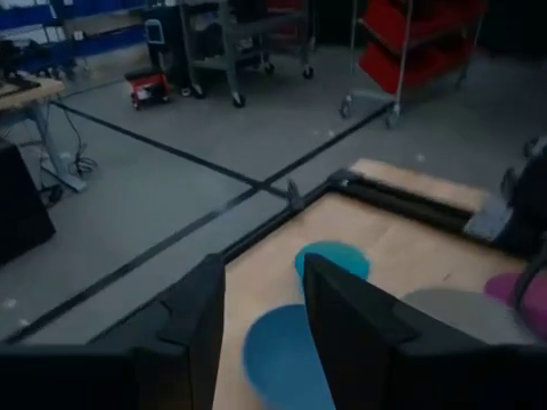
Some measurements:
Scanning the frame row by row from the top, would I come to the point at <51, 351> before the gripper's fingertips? no
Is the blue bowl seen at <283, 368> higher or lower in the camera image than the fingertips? lower
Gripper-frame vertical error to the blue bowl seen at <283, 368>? down 11.5 inches
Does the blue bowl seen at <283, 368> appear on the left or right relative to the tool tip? right
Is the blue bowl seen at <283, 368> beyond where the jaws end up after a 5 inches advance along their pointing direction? yes
